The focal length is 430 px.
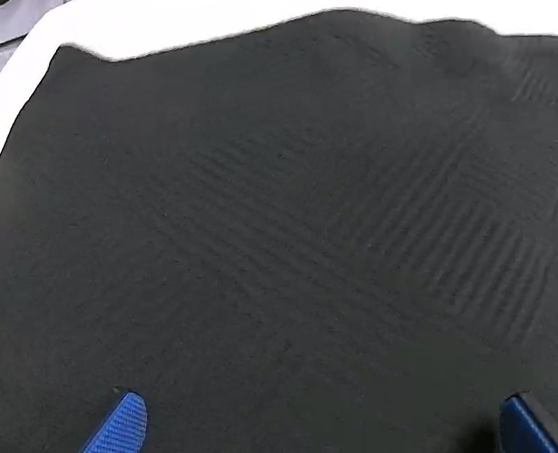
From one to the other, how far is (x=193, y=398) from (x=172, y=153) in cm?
10.4

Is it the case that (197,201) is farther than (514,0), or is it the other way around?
(514,0)

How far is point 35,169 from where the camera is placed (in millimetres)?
181

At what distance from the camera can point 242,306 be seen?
0.132 m

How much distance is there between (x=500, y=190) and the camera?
0.521ft

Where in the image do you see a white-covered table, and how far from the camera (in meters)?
(196, 2), 0.328 meters

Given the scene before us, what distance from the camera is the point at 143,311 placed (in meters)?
0.133

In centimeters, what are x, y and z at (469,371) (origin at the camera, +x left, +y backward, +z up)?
(-5.7, -11.3, -4.3)

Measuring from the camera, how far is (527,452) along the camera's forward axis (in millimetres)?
81

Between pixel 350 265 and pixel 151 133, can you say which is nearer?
pixel 350 265

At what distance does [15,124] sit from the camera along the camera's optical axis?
0.207 metres

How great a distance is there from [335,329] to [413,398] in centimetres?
3.2

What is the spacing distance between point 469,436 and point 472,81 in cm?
18.9

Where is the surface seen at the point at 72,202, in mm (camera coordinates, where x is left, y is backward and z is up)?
(88, -165, 12)

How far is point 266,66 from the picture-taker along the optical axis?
8.55 inches

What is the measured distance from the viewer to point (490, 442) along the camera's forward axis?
100 millimetres

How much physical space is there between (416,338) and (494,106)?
14.3cm

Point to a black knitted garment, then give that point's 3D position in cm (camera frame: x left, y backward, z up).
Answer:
[348,251], at (-2.3, -14.3, -0.8)

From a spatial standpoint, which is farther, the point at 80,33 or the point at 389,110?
the point at 80,33
